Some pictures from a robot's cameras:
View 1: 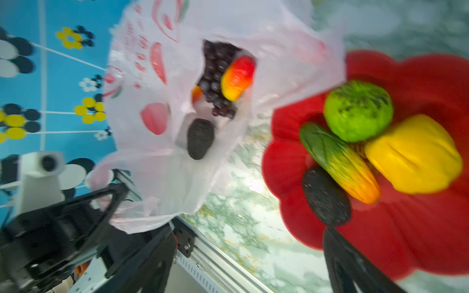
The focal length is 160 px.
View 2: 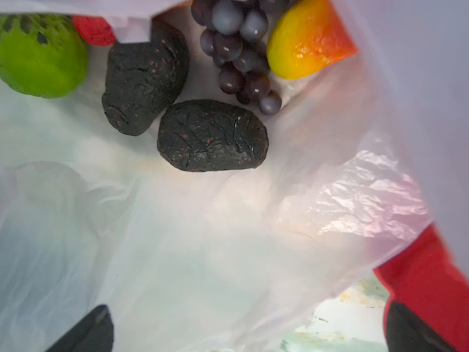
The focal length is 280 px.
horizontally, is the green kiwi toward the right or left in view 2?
left
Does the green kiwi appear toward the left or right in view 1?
right
